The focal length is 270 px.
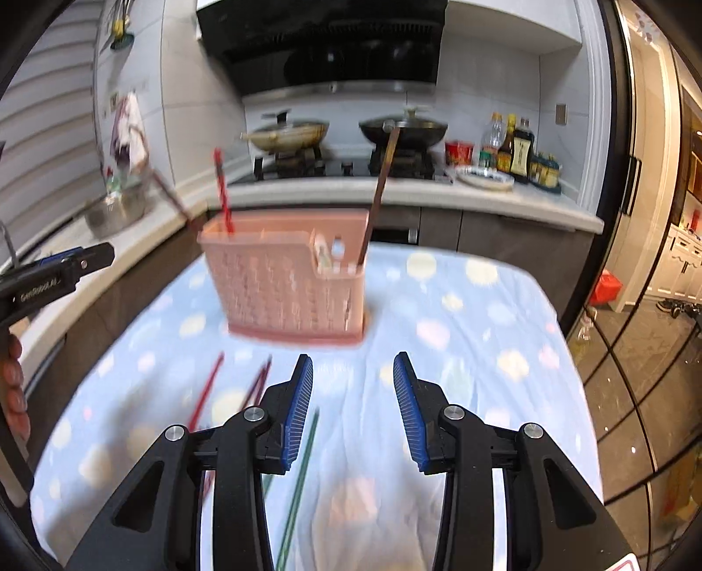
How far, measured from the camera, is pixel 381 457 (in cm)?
21.9

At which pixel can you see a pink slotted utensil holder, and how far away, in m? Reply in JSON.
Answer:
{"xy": [285, 281], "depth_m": 0.277}

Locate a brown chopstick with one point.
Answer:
[380, 185]

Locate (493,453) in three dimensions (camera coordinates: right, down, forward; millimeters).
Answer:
(42, 47, 63)

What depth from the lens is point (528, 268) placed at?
0.763 metres

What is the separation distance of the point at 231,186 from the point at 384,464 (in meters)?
0.941

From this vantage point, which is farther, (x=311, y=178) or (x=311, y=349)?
(x=311, y=178)

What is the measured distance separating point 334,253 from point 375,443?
217 mm

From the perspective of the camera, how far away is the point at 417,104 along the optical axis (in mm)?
984

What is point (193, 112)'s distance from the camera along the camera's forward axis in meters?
0.737

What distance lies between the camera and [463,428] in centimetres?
7.3

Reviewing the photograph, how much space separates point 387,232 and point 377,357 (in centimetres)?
53.8

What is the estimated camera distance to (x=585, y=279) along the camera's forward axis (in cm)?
73.8

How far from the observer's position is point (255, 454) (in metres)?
0.062

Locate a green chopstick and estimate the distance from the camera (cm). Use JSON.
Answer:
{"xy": [303, 474], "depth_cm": 20.5}

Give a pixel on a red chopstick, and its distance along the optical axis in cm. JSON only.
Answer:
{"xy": [222, 193], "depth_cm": 29.8}

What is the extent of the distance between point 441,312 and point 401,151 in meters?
0.721

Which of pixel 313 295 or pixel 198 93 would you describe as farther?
pixel 198 93

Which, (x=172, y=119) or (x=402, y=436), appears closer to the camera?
(x=402, y=436)

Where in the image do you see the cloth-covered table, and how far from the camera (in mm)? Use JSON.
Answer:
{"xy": [482, 316], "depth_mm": 369}

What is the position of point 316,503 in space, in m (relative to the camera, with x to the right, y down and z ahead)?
(-0.030, 0.178, 0.183)

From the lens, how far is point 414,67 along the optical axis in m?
0.799
